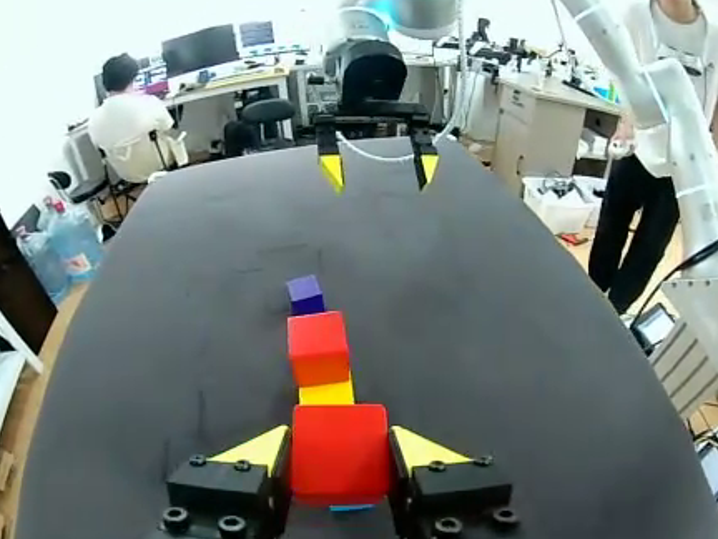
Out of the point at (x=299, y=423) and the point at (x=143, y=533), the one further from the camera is the point at (x=143, y=533).
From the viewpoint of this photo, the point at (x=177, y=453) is twenty-three centimetres away.
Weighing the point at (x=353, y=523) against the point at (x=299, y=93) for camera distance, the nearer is the point at (x=353, y=523).
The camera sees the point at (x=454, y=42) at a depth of two hundred two centimetres.
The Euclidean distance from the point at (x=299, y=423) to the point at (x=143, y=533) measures twenty-two centimetres.
